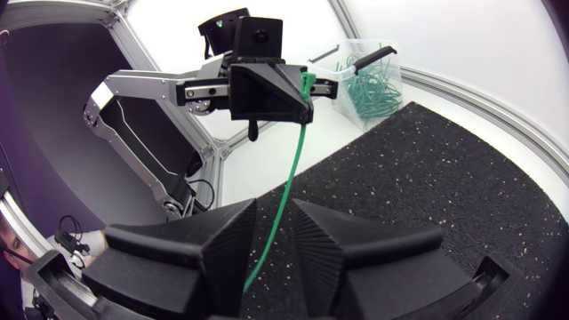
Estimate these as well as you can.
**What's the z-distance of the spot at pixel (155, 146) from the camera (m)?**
It's 1.587 metres away.

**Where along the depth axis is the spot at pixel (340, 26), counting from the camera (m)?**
Somewhere near 0.657 metres.

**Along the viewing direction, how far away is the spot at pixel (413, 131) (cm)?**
Looks like 35.9 centimetres.

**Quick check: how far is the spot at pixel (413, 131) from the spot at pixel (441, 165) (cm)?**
Around 11.6 centimetres, point to point.

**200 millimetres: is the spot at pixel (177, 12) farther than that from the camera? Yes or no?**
Yes

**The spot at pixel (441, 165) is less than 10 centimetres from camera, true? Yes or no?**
No

